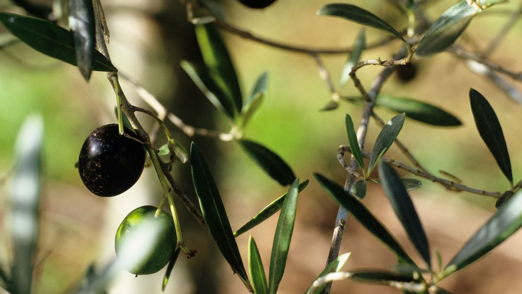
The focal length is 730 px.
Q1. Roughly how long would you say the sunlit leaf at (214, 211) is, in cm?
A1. 4.4 centimeters

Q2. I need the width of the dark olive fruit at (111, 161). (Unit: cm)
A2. 1.8 centimeters

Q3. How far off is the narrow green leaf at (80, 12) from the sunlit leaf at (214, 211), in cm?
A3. 7.0 centimeters

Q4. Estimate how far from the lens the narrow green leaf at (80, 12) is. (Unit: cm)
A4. 19.2 centimeters

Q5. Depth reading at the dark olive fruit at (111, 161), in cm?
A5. 20.8 centimeters

